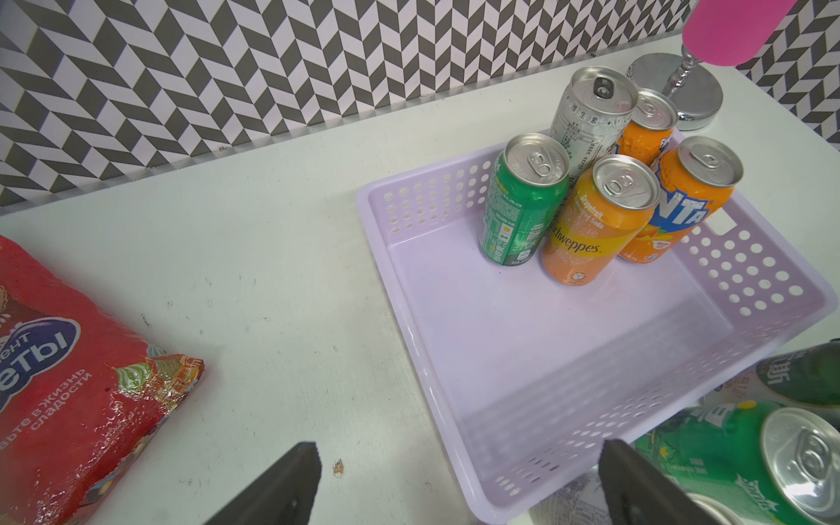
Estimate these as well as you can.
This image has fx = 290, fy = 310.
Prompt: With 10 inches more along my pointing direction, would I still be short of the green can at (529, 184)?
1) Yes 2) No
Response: 2

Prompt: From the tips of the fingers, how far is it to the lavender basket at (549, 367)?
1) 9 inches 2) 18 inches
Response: 1

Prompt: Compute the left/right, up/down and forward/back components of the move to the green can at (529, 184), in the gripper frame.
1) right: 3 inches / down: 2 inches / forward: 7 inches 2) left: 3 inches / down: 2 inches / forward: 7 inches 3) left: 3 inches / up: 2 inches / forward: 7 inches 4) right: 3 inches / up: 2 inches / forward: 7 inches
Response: 4

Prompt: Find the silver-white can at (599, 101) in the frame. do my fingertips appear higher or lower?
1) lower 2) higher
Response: 1

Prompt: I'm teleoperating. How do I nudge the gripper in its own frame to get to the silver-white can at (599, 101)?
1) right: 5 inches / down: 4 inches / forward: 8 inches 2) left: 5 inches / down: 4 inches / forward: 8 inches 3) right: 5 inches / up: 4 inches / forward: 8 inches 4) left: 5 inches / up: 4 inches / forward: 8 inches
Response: 3

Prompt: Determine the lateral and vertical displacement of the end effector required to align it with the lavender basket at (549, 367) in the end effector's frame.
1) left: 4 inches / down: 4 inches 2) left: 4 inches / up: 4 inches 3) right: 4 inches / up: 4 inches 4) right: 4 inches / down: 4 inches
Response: 4

